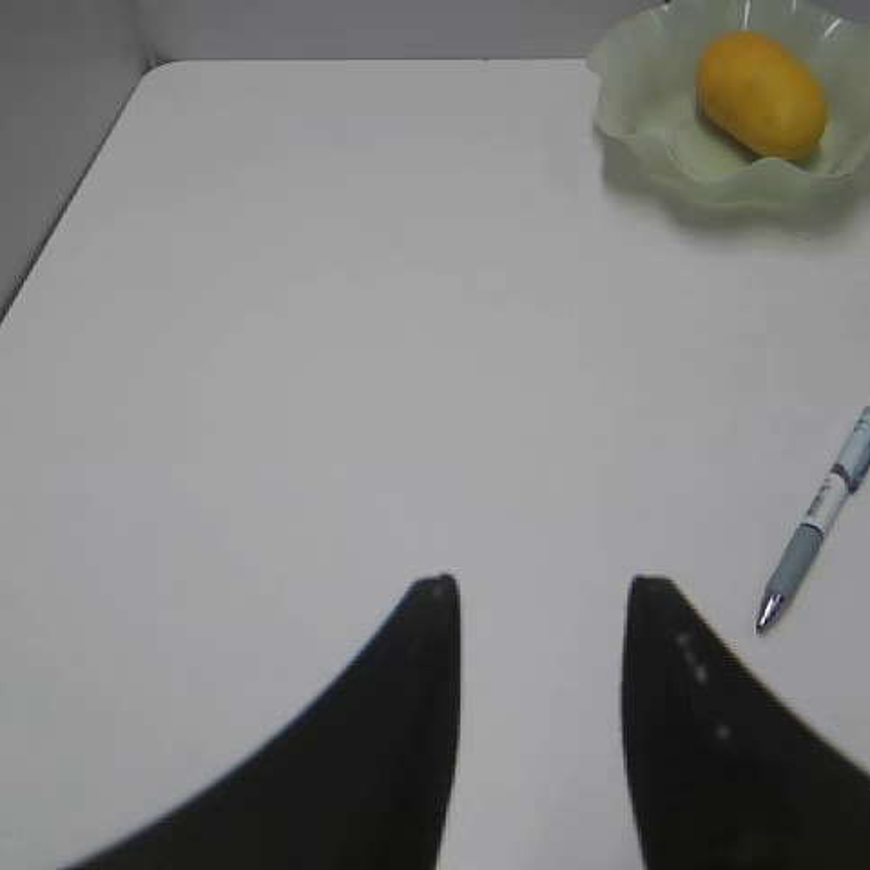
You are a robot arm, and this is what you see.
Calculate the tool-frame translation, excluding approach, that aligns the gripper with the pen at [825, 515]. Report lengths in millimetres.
134 mm right / 120 mm down.

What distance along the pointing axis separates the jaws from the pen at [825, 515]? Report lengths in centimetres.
26.0 cm.

